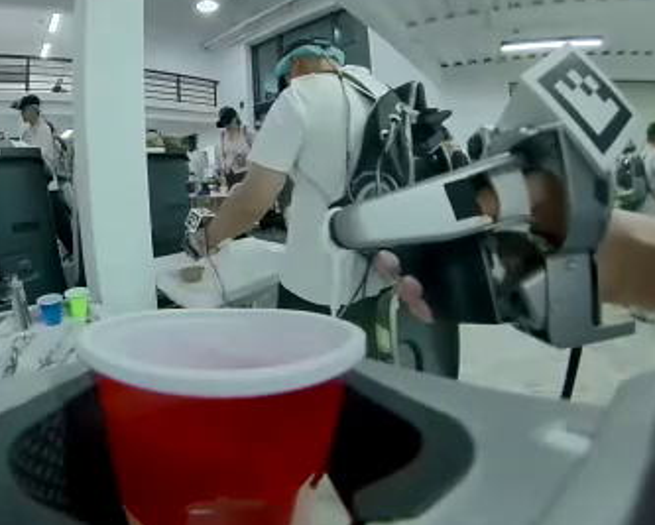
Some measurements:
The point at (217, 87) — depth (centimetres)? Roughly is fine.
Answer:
551 centimetres.
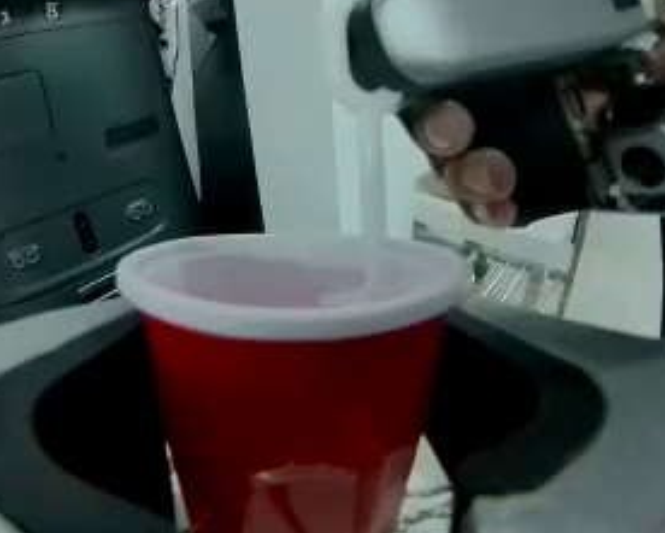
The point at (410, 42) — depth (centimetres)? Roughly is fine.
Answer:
6 centimetres.
